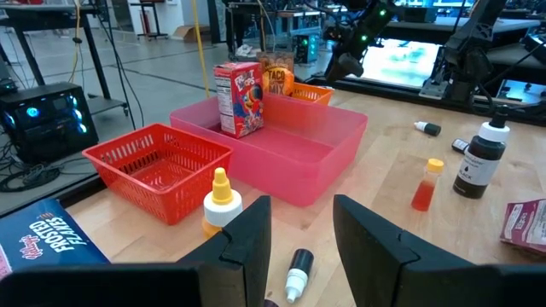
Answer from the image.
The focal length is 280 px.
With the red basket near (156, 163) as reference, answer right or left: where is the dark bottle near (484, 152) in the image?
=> Right.
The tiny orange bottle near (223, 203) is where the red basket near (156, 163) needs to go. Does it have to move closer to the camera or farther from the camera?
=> Closer.
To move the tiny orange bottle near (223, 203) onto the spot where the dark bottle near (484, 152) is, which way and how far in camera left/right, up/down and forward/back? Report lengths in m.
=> 0.283 m right; 0.037 m up; 0.135 m forward.
